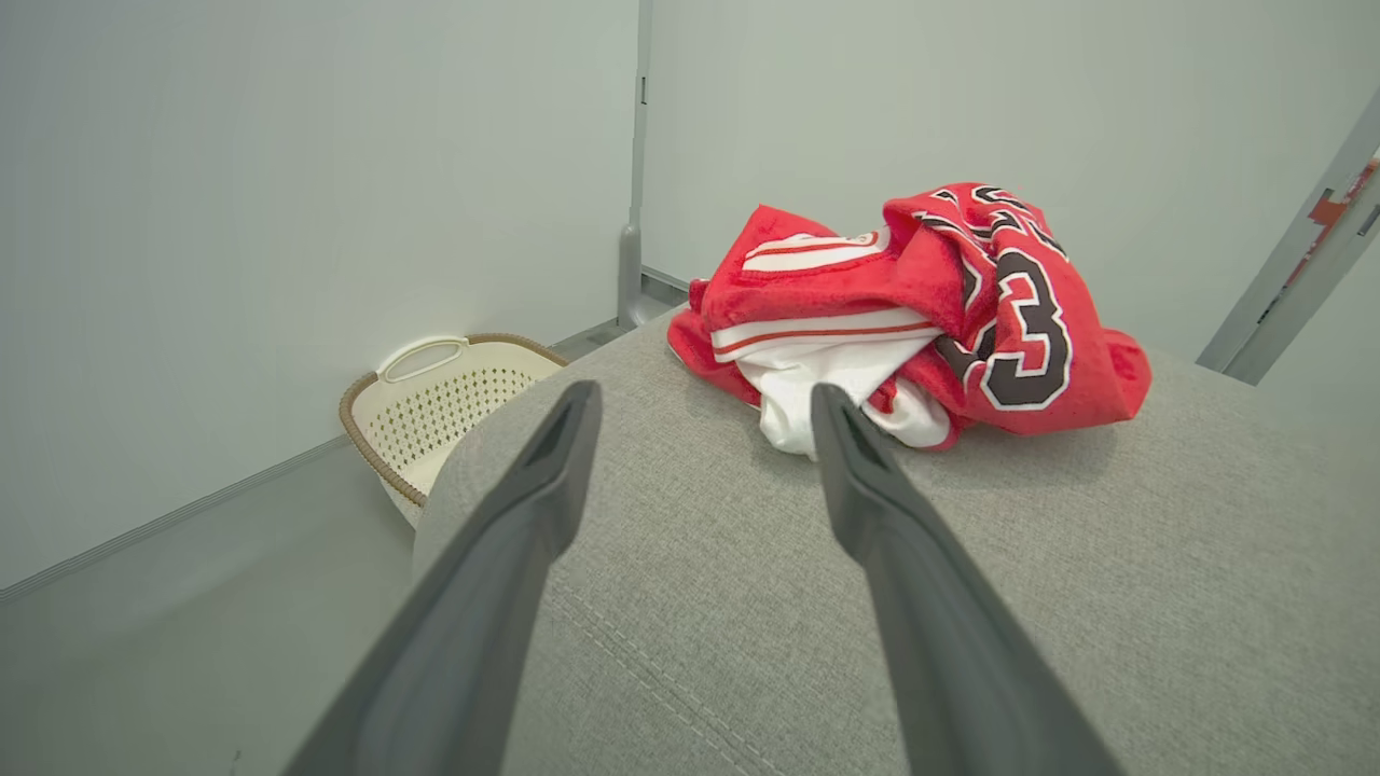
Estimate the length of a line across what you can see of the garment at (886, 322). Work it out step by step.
Physical span ≈ 21.7 cm
Opposite edges: (672, 348), (1091, 299)
Span in the image = √((1091 - 672)² + (348 - 299)²) = 422 px
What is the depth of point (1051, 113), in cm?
66.3
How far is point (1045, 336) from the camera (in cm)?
23.0
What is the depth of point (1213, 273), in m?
0.634
